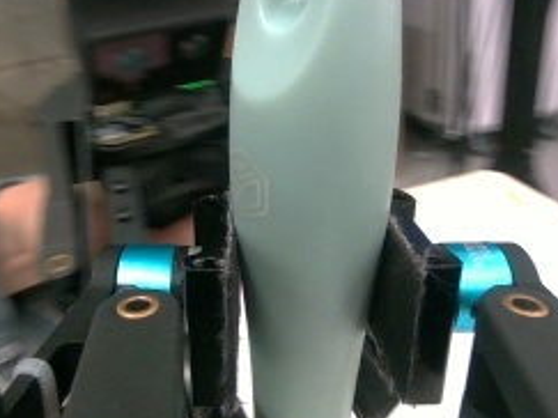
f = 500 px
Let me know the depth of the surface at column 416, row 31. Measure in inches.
84.3in

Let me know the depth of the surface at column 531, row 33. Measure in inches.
49.1in

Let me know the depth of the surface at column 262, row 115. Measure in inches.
3.0in

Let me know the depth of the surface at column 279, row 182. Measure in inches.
3.1in

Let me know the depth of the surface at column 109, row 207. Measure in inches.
5.3in

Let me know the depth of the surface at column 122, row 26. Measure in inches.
5.0in

